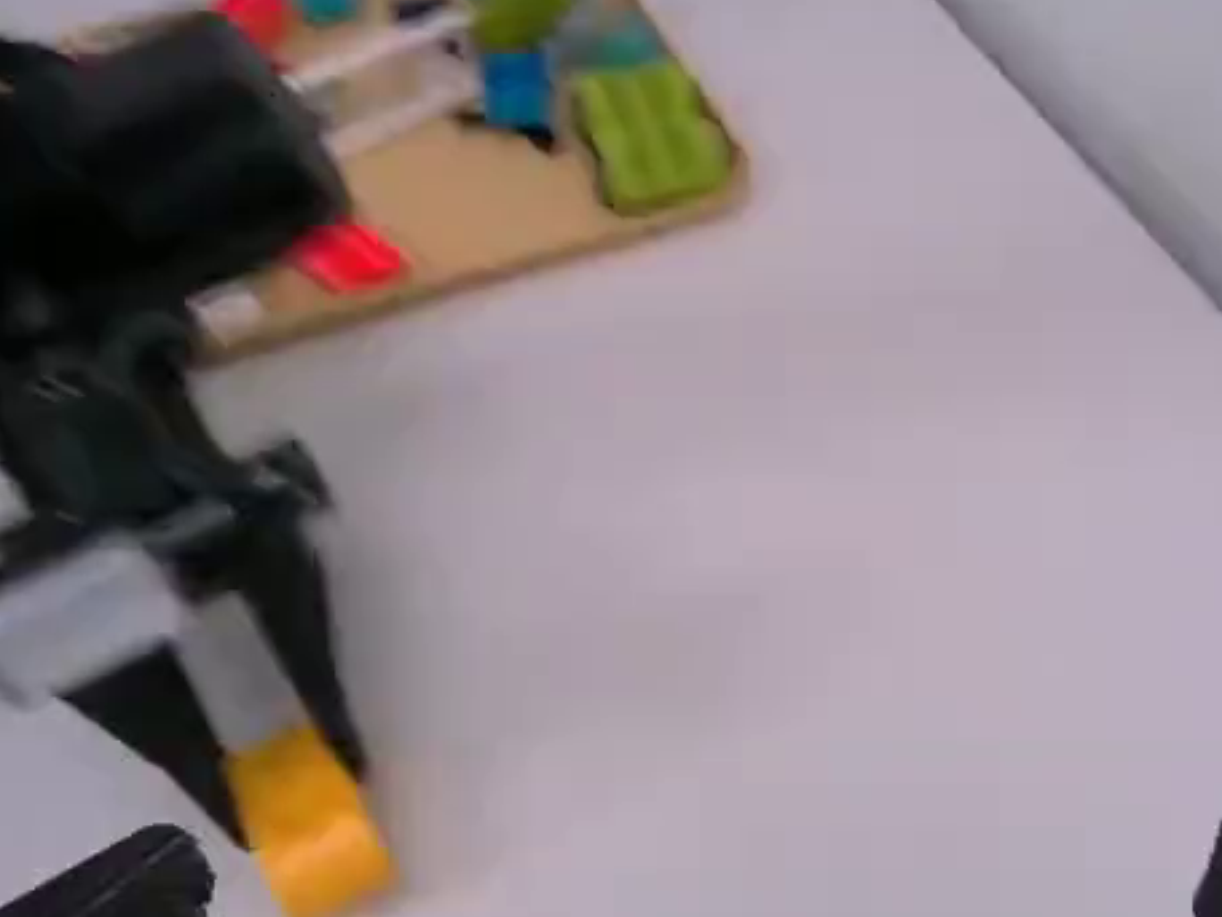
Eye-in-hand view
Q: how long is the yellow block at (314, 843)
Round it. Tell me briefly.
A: Roughly 6 cm.
